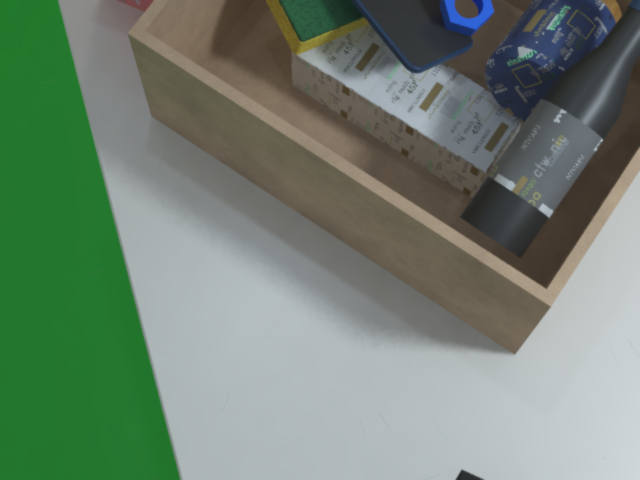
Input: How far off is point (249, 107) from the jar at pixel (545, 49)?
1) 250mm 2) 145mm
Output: 1)
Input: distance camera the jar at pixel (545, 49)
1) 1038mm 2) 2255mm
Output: 1)
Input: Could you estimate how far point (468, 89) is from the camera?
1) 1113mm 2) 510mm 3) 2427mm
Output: 1)
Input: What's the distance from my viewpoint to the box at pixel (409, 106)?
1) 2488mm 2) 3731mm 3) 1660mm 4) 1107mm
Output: 4)
